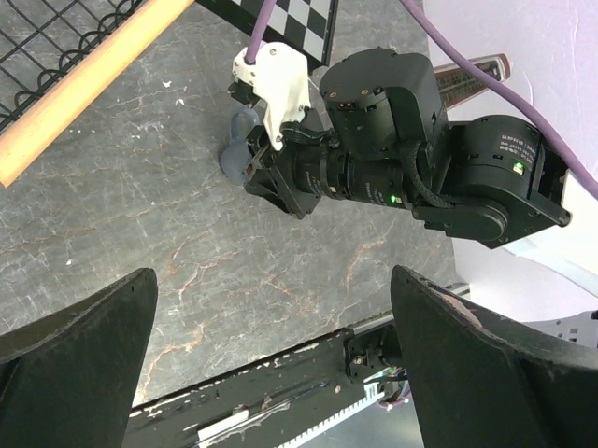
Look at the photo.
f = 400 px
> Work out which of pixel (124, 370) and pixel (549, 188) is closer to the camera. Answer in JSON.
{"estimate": "pixel (124, 370)"}
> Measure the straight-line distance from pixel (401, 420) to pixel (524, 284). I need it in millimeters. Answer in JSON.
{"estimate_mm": 360}
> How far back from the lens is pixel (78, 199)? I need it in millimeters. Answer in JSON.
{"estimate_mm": 389}
